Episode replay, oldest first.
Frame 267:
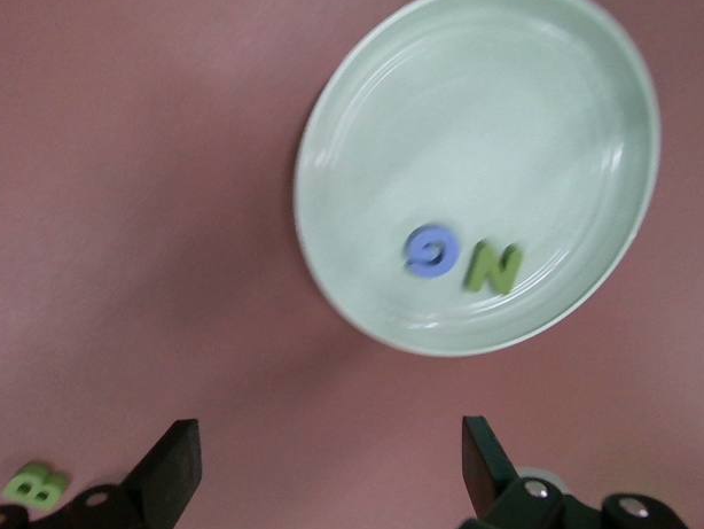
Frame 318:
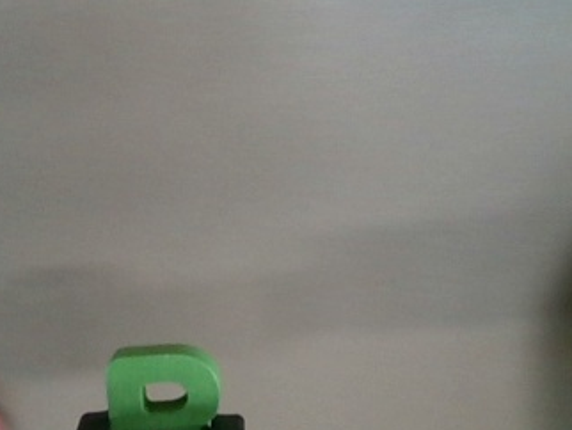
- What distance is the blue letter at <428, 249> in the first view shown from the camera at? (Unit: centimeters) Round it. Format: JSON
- {"value_cm": 26}
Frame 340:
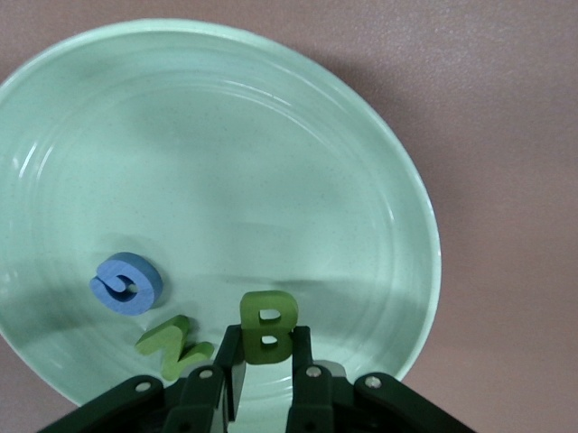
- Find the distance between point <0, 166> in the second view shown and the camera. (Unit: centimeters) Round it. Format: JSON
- {"value_cm": 20}
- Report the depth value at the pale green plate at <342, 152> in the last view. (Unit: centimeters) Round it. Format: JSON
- {"value_cm": 14}
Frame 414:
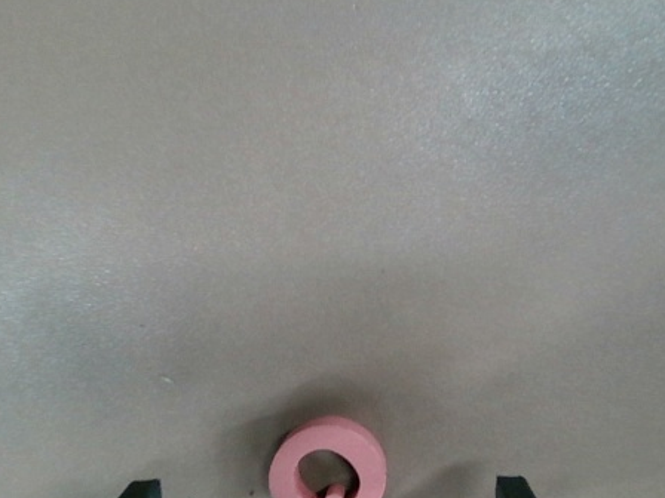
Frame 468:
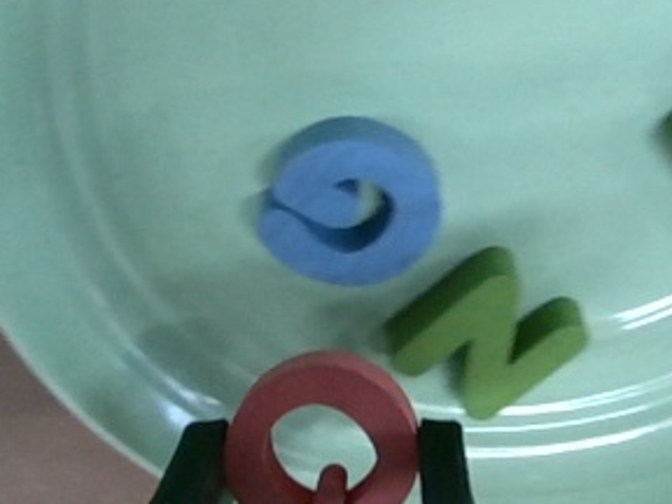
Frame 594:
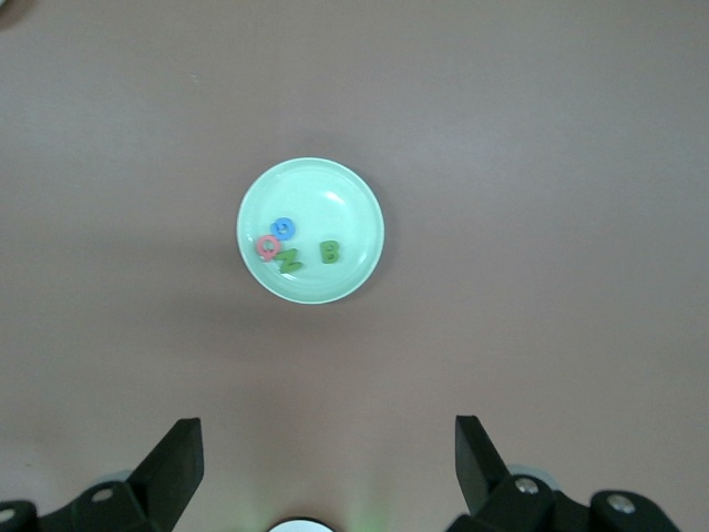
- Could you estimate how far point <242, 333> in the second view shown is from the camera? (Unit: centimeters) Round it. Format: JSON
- {"value_cm": 23}
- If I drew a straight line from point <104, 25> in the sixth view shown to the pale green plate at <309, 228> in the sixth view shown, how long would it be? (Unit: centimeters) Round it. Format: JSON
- {"value_cm": 39}
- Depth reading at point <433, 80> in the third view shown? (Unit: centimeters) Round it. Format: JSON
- {"value_cm": 13}
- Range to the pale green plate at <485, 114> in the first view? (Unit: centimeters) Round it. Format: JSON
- {"value_cm": 24}
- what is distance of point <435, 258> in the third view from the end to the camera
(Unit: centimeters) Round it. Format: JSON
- {"value_cm": 16}
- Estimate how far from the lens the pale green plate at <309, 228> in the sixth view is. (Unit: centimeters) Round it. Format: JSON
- {"value_cm": 60}
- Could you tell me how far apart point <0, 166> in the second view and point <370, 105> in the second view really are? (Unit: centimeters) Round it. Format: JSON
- {"value_cm": 12}
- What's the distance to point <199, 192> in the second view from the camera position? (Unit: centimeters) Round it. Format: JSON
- {"value_cm": 22}
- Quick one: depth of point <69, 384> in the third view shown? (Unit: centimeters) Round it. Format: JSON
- {"value_cm": 18}
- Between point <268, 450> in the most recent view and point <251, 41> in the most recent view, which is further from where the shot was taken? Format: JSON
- {"value": "point <268, 450> in the most recent view"}
